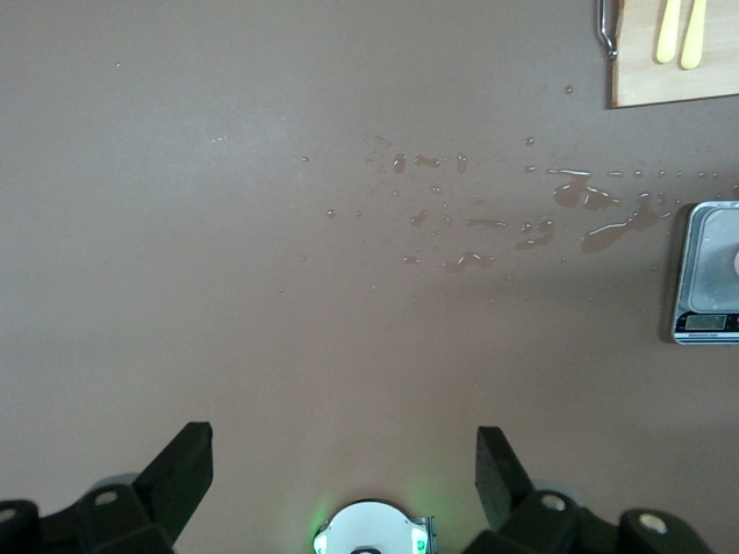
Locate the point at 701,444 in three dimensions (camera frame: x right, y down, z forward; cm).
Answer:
(52.4, 26.5, 69.9)

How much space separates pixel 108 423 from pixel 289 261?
400mm

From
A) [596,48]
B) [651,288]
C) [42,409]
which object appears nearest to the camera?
[596,48]

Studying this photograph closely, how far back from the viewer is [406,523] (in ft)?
2.381

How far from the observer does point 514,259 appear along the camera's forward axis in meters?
0.636

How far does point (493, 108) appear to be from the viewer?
58.8 centimetres

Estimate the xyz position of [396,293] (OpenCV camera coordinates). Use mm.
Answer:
(39, 23, 651)

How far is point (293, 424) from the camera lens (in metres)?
0.706

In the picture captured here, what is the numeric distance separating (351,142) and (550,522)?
1.835 ft

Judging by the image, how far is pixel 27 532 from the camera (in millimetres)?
95

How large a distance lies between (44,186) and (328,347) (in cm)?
45.4

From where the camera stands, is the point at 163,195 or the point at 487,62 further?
the point at 163,195

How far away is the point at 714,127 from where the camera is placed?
0.587 m

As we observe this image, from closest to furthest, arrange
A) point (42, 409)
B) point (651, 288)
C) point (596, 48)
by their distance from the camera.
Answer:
point (596, 48) < point (651, 288) < point (42, 409)

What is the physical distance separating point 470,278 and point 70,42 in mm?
611

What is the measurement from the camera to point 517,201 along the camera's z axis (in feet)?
2.021

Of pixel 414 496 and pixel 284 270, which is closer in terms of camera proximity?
pixel 284 270

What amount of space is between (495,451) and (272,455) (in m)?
0.665

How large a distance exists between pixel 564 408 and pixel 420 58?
550 millimetres

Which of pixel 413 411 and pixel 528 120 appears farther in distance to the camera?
pixel 413 411

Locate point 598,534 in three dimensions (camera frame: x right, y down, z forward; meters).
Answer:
(0.052, 0.058, 0.099)

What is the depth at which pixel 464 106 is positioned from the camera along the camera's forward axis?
58.8 centimetres

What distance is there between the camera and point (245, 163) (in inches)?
24.04
